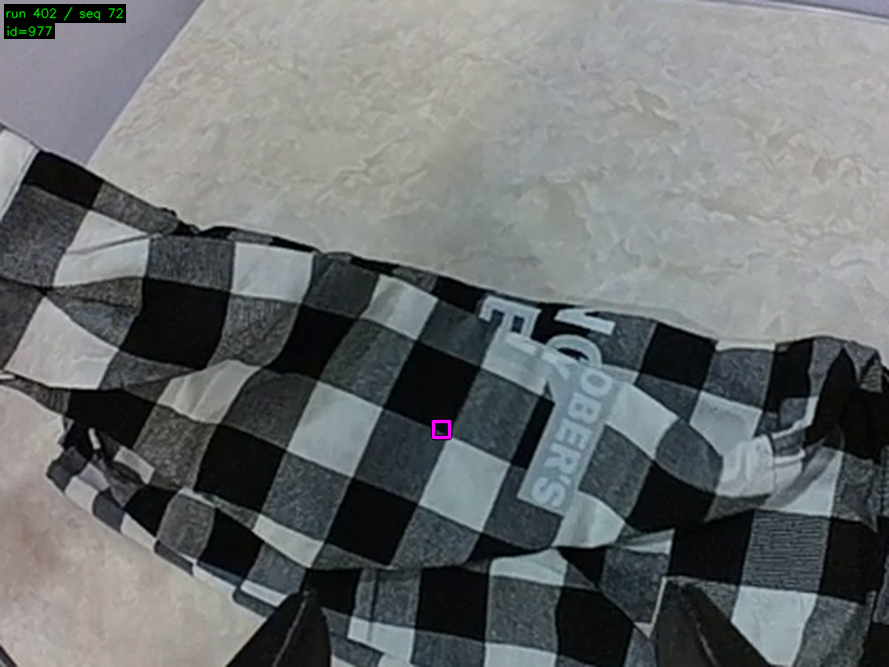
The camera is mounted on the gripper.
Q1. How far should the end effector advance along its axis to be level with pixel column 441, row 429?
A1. Roughly 233 mm.

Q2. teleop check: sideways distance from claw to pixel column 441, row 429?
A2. Left by 22 mm.

